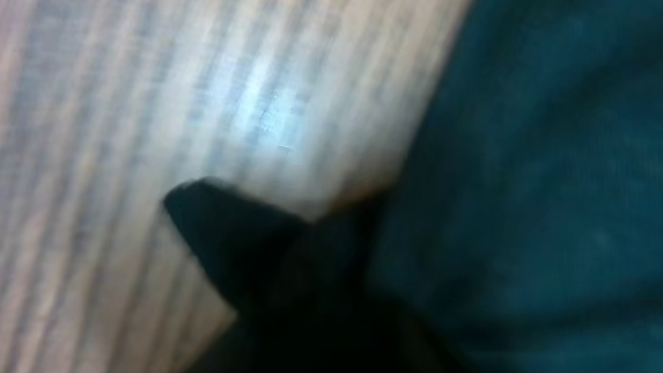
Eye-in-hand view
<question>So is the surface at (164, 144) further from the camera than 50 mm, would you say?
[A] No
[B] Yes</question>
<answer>[B] Yes</answer>
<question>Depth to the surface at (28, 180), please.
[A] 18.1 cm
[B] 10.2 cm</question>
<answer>[B] 10.2 cm</answer>
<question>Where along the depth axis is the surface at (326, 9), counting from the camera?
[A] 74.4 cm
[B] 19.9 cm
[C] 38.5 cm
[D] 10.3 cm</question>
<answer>[D] 10.3 cm</answer>
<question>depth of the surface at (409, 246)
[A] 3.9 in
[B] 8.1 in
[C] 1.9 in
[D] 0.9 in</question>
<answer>[A] 3.9 in</answer>
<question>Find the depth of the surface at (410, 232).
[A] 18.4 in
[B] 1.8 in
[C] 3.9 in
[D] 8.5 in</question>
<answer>[C] 3.9 in</answer>
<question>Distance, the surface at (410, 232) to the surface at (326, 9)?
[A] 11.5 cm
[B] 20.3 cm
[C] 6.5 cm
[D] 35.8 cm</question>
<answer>[C] 6.5 cm</answer>
